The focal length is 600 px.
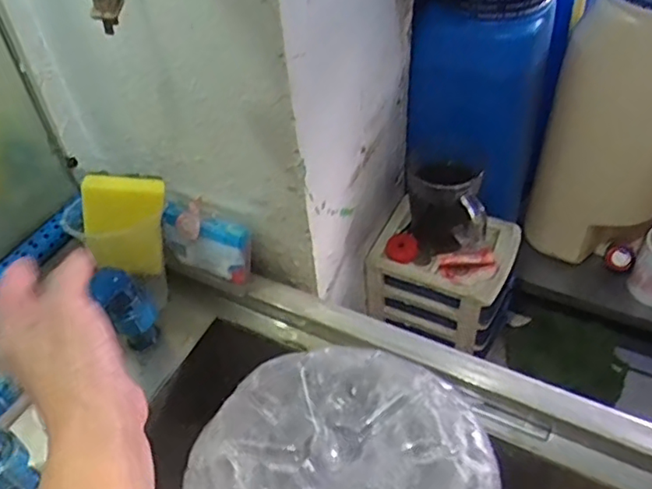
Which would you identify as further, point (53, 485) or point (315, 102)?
point (315, 102)

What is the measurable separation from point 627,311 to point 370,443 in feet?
2.20

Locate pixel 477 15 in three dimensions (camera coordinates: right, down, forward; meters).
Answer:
(0.162, -0.246, 0.637)

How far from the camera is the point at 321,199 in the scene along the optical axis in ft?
1.85

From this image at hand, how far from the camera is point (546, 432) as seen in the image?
506mm

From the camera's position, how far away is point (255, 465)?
13.56 inches

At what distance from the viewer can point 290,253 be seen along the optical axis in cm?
60.4

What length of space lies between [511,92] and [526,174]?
0.563 ft

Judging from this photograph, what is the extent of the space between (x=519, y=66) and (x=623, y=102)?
0.24 m

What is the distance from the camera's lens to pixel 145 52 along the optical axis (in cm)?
49.2

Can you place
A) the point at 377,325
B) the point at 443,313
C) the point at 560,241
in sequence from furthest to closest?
1. the point at 560,241
2. the point at 443,313
3. the point at 377,325

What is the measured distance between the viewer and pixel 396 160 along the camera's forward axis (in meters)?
0.76

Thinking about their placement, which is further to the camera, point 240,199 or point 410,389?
point 240,199

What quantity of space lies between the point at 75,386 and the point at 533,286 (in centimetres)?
77.8

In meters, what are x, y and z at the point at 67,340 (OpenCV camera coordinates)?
(-0.130, 0.048, 0.300)

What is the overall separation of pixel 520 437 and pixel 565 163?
75.6 cm

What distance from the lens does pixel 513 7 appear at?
2.049ft

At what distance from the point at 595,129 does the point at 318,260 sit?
0.62m

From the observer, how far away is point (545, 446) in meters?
0.50

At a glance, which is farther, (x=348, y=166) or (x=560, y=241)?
(x=560, y=241)

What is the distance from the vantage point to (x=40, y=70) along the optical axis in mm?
558

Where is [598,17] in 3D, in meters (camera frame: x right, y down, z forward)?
(0.336, -0.280, 0.733)

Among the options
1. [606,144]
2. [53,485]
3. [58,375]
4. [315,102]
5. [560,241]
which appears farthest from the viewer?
[560,241]
